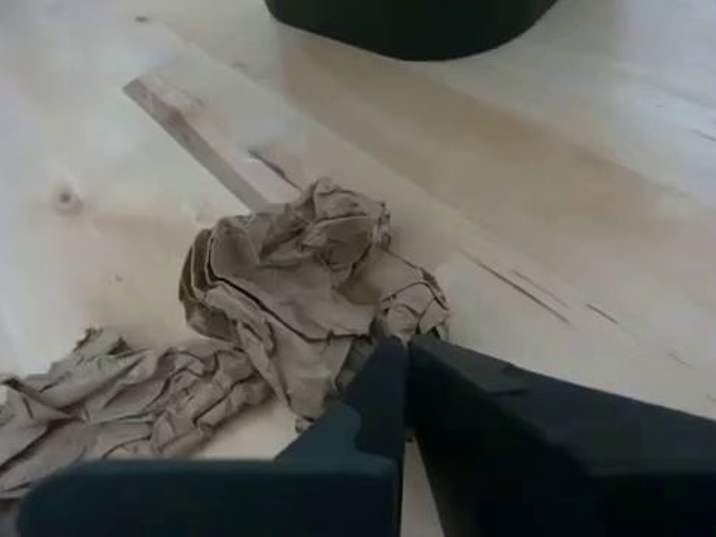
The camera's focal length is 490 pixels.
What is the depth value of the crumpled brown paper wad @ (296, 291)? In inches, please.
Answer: 5.1 in.
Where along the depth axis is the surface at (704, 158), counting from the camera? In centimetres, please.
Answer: 14.0 cm.
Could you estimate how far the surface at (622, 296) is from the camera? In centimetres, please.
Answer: 12.2 cm.
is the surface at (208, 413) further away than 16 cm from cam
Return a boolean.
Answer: False
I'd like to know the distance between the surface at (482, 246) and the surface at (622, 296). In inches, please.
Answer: 1.5 in.
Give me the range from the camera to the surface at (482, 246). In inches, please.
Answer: 5.5 in.
